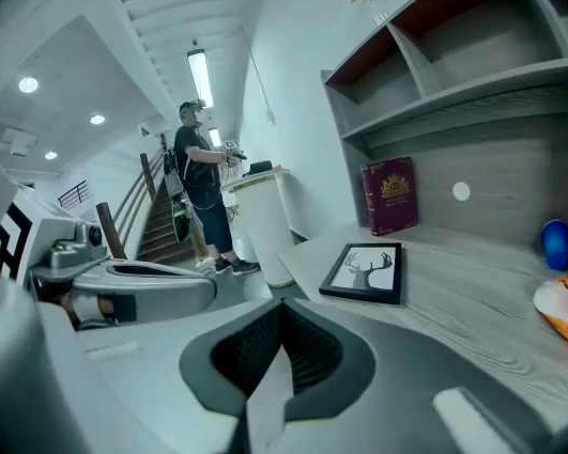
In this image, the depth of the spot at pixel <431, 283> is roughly 22 cm.
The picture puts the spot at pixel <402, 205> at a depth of 43 cm.
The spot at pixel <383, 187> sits 42 cm from the camera.
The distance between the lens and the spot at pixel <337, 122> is 48 cm.
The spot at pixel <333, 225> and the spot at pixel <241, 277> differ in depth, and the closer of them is the spot at pixel <333, 225>.
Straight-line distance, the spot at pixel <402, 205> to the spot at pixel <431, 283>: 28 cm.
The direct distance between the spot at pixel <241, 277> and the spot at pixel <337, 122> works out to 132 cm.
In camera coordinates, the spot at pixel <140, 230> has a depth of 272 cm.
